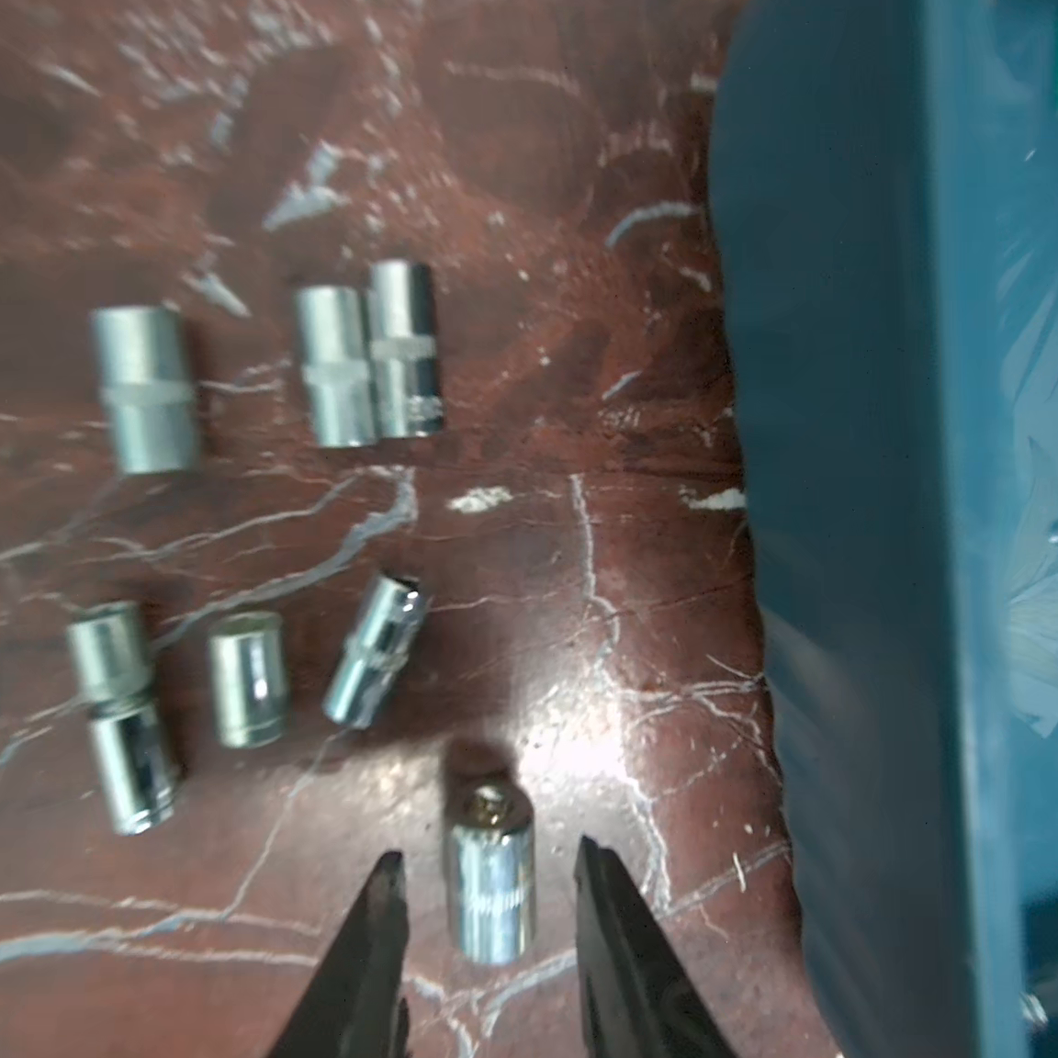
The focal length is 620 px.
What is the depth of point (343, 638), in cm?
11.7
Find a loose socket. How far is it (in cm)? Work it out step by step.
Position in the image: (487, 902)
Endpoints: (445, 869), (534, 869)
Span in the image = 534 - 445 = 89 px
Actual span ≈ 1.7 cm
Depth = focal length × actual span / span in the image = 620 × 1.7 / 89 = 11.8 cm
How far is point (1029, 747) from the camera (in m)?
0.14
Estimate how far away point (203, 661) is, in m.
0.12
